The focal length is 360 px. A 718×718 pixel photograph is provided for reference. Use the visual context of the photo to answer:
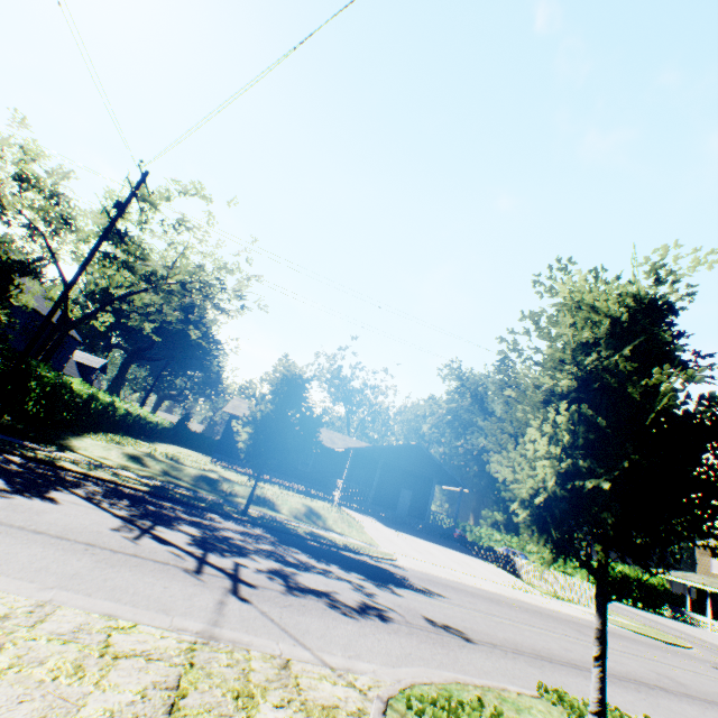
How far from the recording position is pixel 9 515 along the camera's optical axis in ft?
19.8

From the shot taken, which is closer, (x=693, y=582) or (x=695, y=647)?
(x=695, y=647)

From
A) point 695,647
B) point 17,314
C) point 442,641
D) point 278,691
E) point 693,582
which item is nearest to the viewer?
point 278,691

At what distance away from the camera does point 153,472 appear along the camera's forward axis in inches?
675

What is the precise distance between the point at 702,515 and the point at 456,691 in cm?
446

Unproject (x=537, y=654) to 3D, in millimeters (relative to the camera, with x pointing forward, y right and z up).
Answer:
(7953, 3964, -6549)

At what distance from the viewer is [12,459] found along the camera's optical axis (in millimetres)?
10641

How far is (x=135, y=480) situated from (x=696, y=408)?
1562cm

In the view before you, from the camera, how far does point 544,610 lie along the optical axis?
14.3 m

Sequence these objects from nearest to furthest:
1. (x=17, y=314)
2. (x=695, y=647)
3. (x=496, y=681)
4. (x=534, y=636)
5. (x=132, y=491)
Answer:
(x=496, y=681)
(x=534, y=636)
(x=132, y=491)
(x=695, y=647)
(x=17, y=314)

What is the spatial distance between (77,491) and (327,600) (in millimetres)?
7069

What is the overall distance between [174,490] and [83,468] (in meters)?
3.08

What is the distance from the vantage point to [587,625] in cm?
1406

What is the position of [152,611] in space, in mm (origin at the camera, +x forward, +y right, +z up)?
(4344, -2504, -3061)

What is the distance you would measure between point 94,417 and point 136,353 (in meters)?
55.3

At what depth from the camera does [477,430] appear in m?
77.4

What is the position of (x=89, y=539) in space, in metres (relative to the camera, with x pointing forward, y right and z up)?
(6.11, -4.59, -3.06)

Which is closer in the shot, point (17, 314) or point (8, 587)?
point (8, 587)

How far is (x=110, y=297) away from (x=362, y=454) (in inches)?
2484

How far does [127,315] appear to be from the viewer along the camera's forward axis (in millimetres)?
66750

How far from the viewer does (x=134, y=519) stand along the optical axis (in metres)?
8.23

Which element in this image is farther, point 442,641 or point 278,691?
point 442,641

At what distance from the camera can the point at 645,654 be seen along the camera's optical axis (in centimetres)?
1198
